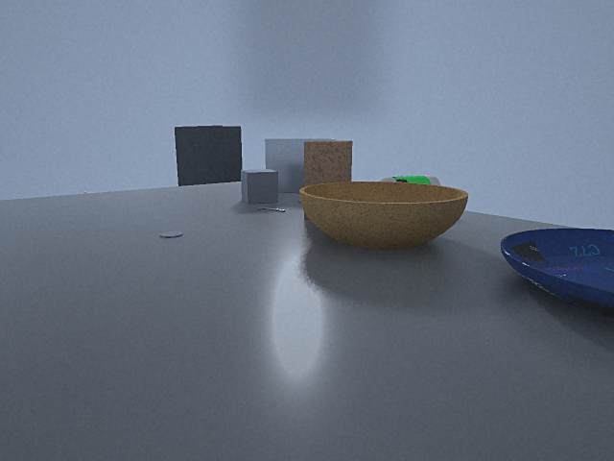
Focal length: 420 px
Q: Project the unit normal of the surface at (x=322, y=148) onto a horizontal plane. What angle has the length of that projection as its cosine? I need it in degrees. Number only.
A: 0
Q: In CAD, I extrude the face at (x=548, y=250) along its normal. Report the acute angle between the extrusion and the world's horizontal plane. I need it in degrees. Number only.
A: 55
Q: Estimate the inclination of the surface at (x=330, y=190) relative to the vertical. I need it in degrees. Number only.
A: 10
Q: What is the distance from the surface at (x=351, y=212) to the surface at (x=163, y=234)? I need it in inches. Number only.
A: 8
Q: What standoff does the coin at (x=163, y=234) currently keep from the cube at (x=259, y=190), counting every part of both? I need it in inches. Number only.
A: 8
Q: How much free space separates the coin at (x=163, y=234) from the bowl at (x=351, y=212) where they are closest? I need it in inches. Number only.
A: 5
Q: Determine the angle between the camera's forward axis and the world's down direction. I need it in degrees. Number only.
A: 77
